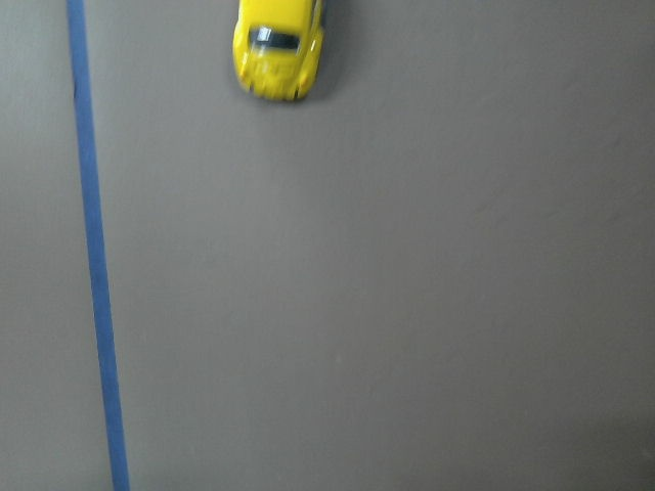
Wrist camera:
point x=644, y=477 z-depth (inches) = 11
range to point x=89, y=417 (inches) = 11
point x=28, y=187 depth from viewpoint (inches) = 11
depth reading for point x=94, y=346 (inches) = 11
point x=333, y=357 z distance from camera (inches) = 11
